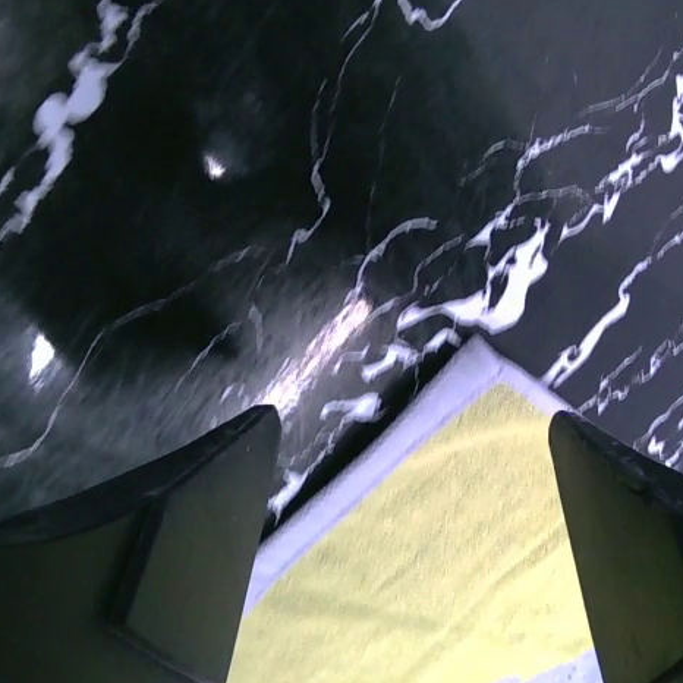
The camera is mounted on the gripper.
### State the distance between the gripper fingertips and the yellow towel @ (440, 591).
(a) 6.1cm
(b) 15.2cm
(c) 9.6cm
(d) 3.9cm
b

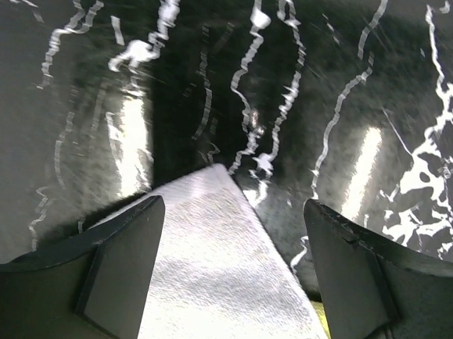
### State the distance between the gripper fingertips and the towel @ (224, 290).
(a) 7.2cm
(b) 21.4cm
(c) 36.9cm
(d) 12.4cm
a

